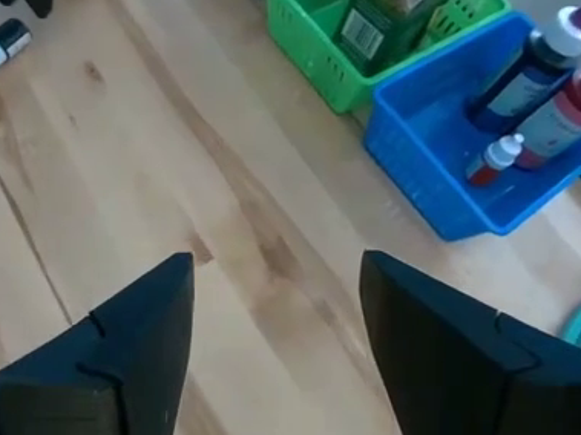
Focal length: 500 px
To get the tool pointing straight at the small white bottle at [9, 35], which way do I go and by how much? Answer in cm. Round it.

16 cm left; 4 cm up.

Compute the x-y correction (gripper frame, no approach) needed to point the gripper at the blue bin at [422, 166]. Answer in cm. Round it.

10 cm right; 3 cm down.

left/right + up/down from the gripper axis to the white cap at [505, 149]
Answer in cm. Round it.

16 cm right; 3 cm down.

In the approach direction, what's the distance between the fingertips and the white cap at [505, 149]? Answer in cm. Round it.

21 cm.

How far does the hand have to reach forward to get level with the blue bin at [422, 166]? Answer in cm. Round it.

19 cm.

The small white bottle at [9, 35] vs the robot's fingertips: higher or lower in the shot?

Higher.

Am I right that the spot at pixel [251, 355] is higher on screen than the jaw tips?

No.

